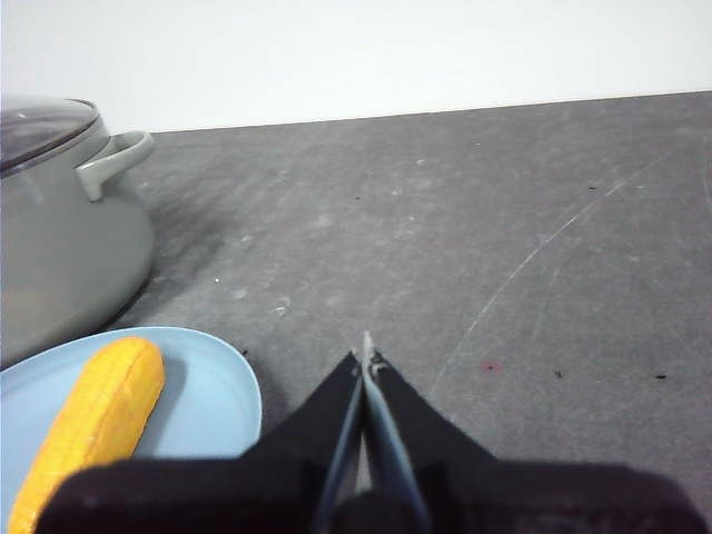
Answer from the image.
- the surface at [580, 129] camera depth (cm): 60.6
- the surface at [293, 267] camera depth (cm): 42.3
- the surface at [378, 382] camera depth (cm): 10.7
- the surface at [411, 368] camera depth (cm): 30.4
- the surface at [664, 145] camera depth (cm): 53.4
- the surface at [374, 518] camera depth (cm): 7.2
